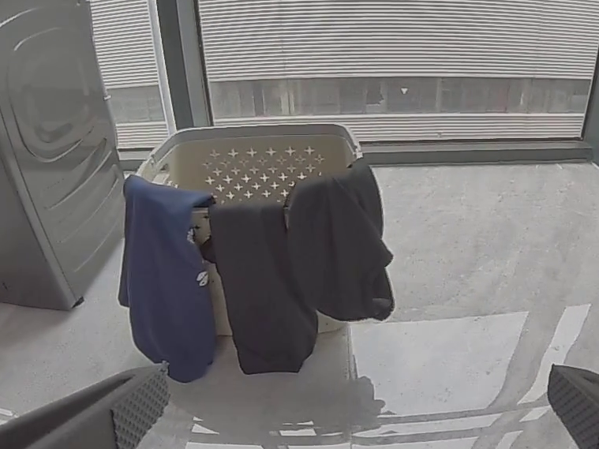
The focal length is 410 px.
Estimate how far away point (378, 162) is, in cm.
142.5
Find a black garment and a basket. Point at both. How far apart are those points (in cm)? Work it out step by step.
Black garment: pixel (338, 250), depth ≈ 59.8 cm
Basket: pixel (228, 162), depth ≈ 84.5 cm
Difference in the image plane ≈ 27.1 cm
Depth difference = 84.5 − 59.8 = 24.7 cm
Total distance = √(difference in the image plane² + depth difference²) = √(27.1² + 24.7²) = 36.7 cm
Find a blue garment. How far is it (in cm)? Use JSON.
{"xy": [165, 292], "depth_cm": 60.4}
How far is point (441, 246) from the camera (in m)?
1.023
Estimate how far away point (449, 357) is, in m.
0.717
